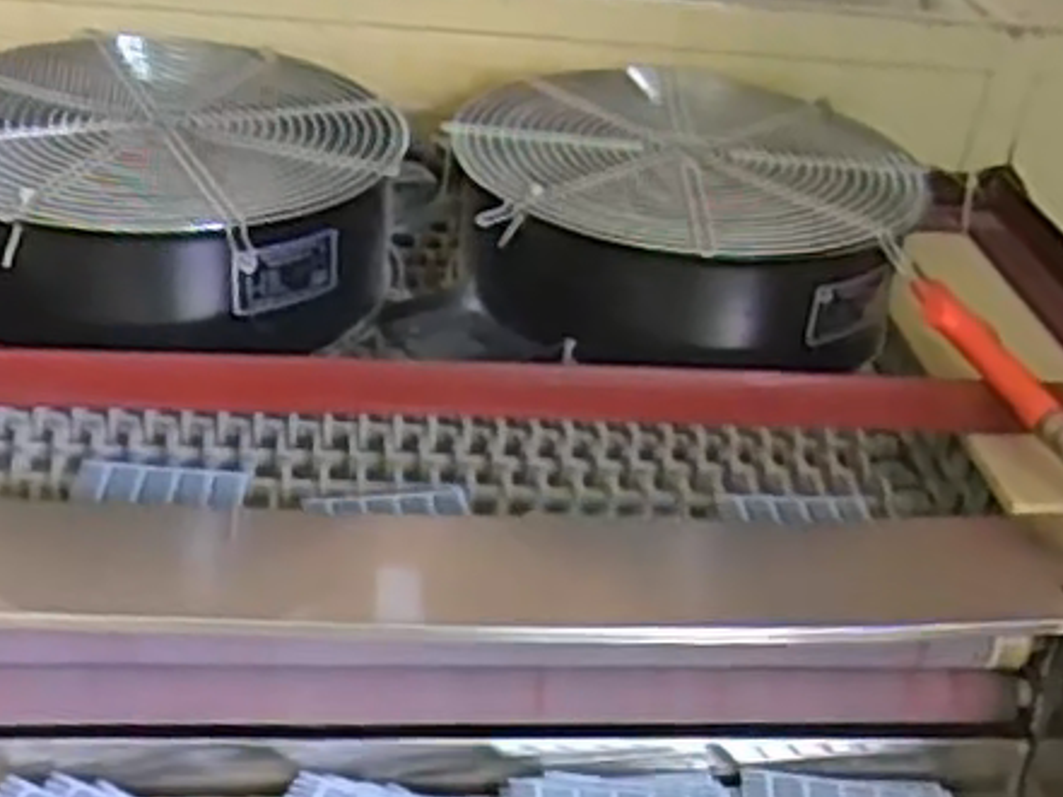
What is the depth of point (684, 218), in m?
0.95
